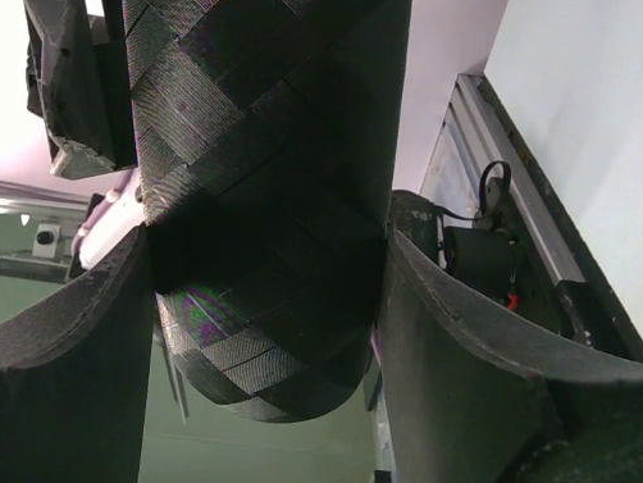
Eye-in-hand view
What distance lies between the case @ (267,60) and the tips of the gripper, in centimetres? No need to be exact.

6

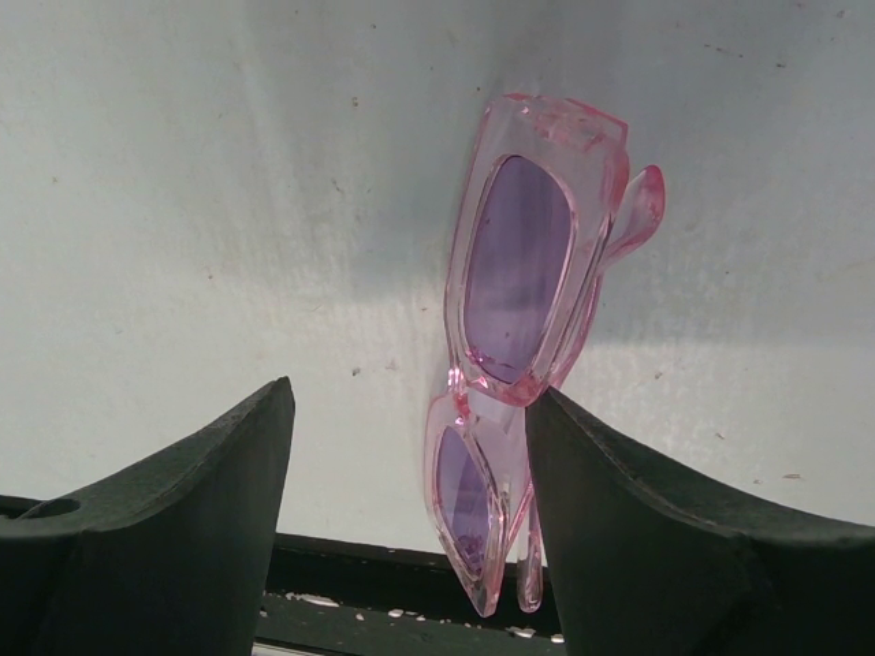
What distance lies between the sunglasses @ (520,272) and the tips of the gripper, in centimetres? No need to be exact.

4

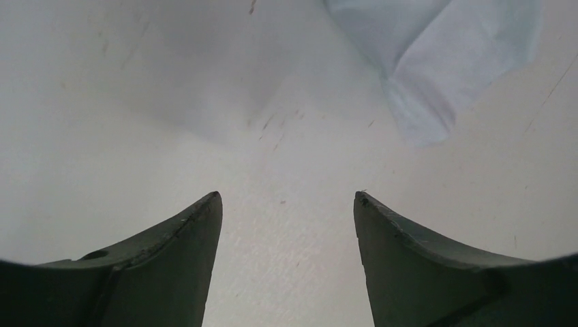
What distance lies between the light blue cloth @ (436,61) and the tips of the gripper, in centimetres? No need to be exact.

12

